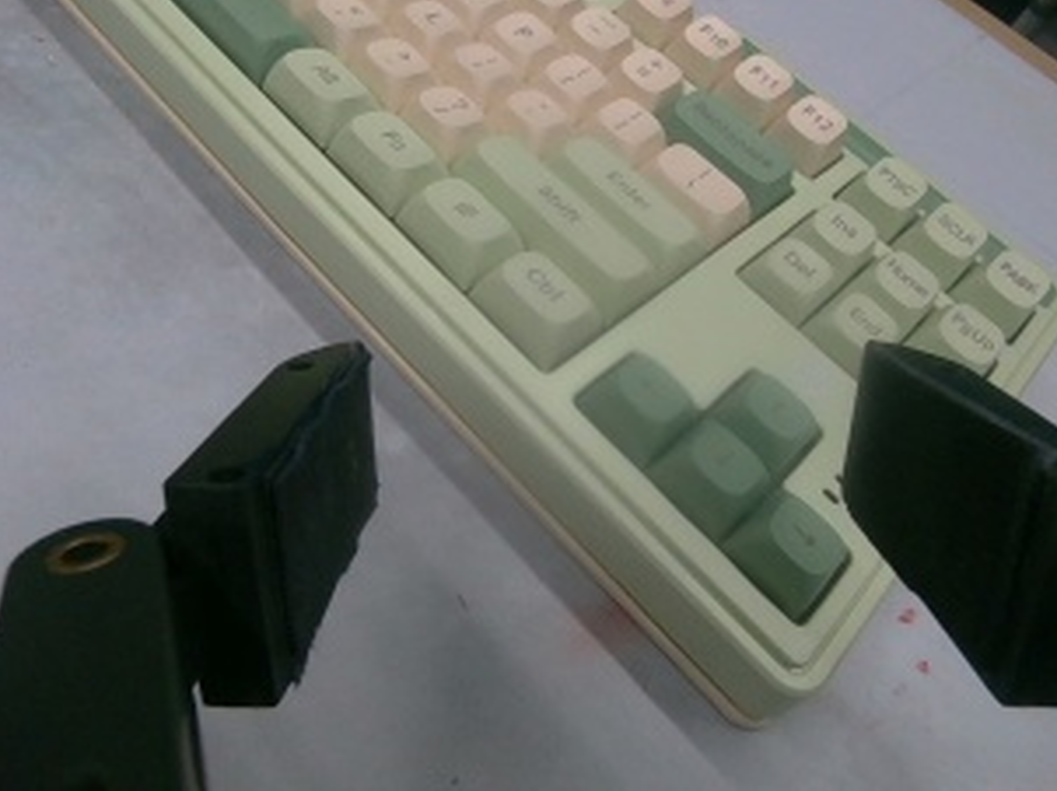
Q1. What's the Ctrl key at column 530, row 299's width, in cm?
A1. Measured across, the Ctrl key at column 530, row 299 comes to 2.1 cm.

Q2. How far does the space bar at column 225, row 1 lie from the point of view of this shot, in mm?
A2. The space bar at column 225, row 1 appears at a camera distance of 172 mm.

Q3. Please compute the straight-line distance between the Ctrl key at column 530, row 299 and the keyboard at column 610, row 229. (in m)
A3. The vector from the Ctrl key at column 530, row 299 to the keyboard at column 610, row 229 has a length of 0.029 m.

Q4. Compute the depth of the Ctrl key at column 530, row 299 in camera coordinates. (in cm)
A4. From where the picture was taken, the Ctrl key at column 530, row 299 is about 14.8 cm away.

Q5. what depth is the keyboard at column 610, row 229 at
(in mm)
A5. The distance from the camera to the keyboard at column 610, row 229 is 164 mm.

